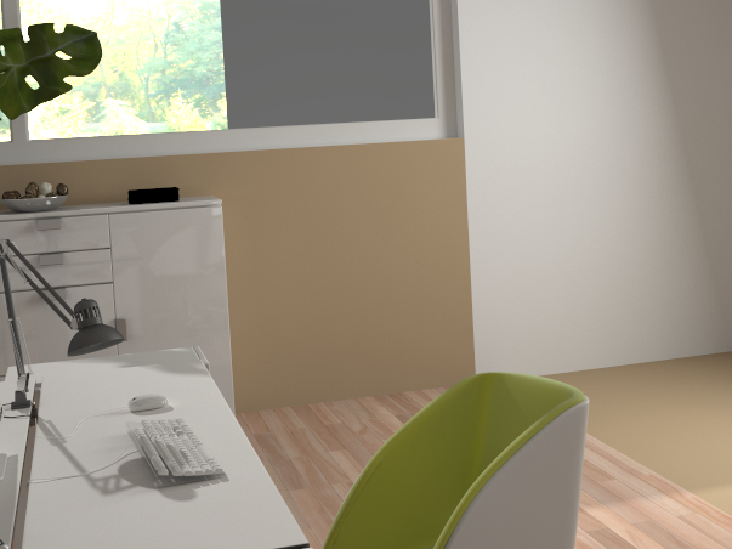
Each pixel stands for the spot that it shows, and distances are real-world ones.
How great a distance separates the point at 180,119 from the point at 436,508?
3.24 metres

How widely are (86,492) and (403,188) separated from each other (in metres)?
3.47

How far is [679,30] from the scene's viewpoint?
5812 mm

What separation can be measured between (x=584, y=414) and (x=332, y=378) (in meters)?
3.30

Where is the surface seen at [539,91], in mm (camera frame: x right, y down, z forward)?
(928, -976, 5634)

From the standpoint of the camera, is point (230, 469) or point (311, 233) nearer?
point (230, 469)

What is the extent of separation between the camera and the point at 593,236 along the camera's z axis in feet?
19.1

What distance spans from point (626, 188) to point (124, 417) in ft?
12.4

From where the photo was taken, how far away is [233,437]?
255cm

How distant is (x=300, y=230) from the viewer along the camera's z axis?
539cm

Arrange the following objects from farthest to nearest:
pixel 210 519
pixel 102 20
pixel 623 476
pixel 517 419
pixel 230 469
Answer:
1. pixel 102 20
2. pixel 623 476
3. pixel 517 419
4. pixel 230 469
5. pixel 210 519

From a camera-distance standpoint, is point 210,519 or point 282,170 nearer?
point 210,519

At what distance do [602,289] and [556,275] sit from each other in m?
0.29

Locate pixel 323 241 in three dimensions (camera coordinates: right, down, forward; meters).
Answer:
(-0.21, -0.17, 5.43)

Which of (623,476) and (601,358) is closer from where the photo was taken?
(623,476)

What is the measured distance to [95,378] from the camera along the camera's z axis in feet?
10.6

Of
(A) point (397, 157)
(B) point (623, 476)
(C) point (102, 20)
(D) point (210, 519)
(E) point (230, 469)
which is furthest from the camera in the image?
(A) point (397, 157)

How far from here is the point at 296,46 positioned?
17.6ft

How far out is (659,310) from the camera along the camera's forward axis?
19.6 ft

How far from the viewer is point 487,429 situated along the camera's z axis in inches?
100

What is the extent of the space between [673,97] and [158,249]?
2.96 metres

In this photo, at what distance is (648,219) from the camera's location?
232 inches

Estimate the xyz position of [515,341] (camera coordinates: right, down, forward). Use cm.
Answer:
(80, 36, 577)
